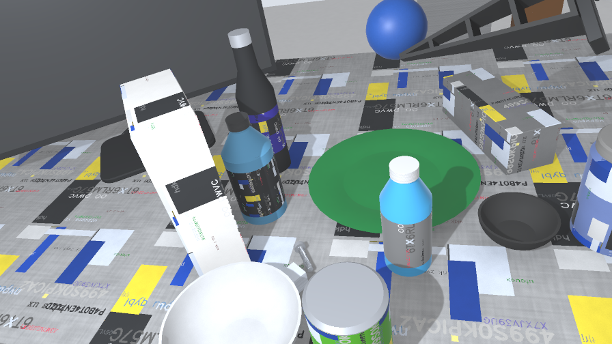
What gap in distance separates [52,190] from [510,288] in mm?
767

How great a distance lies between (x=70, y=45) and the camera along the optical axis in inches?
27.38

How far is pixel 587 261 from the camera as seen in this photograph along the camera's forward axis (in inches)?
18.27

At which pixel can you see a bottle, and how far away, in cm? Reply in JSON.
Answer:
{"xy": [406, 219], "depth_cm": 43.4}

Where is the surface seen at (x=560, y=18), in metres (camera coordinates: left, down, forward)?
(-0.119, -0.071, 0.195)

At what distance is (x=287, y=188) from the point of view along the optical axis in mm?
662

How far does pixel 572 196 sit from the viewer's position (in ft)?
1.79

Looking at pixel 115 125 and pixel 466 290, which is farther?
pixel 115 125

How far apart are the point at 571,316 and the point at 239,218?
42.5 cm

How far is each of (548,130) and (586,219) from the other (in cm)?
15.2

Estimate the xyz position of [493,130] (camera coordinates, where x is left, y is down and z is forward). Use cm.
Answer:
(-26.9, -5.9, 60.2)

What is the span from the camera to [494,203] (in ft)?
1.73

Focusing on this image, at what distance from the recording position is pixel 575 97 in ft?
2.38

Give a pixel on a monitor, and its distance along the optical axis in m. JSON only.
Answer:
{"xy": [105, 51], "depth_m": 0.720}

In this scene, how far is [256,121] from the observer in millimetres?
636

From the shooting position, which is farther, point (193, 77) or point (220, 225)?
point (193, 77)

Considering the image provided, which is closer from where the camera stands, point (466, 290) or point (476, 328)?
point (476, 328)

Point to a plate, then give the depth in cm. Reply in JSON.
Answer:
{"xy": [365, 173], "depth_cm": 65.2}

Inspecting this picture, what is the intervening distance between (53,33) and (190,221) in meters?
0.45

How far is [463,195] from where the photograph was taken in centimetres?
56.3
